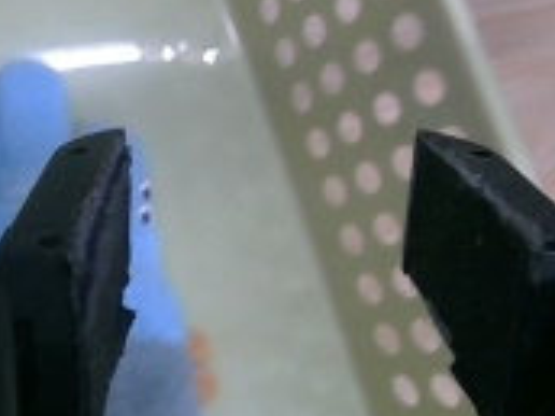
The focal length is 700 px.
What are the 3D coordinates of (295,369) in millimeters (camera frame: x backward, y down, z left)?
(-219, 48, -5)

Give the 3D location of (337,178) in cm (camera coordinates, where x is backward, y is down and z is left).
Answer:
(-21.0, -0.9, -1.7)

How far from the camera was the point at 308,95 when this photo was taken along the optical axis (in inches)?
8.30

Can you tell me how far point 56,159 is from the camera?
95mm

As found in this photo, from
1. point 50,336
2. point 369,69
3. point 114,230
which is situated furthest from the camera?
point 369,69

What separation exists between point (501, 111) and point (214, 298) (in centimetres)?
9.7

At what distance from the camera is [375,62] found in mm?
186

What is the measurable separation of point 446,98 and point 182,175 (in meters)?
0.083

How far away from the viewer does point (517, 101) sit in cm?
29.6

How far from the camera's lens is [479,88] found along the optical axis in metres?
0.165

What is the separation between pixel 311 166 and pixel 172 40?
60mm

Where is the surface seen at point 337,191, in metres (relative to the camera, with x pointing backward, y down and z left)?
(-0.211, -0.005, -0.017)

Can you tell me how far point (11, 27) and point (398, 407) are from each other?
0.159 m

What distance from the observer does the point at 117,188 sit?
95 millimetres

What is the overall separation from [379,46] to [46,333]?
0.135 meters

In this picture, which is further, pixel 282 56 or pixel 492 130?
pixel 282 56

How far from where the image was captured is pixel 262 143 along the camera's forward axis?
228 mm

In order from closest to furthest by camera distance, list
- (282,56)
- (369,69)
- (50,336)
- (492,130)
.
1. (50,336)
2. (492,130)
3. (369,69)
4. (282,56)

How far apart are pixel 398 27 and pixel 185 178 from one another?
7.8 cm

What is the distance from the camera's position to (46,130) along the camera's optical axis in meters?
0.178

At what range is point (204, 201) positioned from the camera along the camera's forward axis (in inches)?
8.47

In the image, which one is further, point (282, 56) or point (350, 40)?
point (282, 56)

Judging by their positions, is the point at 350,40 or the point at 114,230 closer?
the point at 114,230
